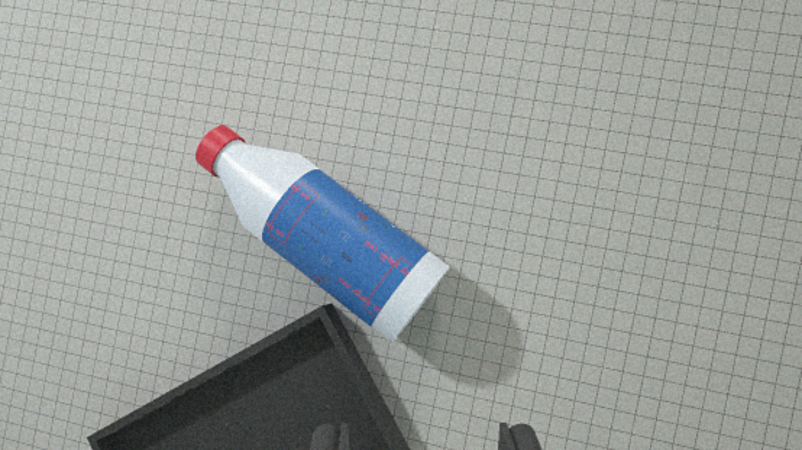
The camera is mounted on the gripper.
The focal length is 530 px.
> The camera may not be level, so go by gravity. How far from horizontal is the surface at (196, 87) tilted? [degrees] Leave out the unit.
0
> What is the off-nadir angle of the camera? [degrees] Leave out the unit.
8
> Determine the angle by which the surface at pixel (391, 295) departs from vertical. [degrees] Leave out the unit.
84
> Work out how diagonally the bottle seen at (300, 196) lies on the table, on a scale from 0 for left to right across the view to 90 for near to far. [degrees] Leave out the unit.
37
